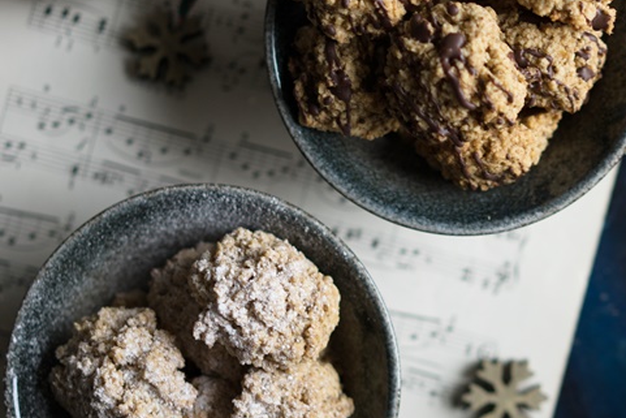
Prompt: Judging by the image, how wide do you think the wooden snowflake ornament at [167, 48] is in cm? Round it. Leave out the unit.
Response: 3

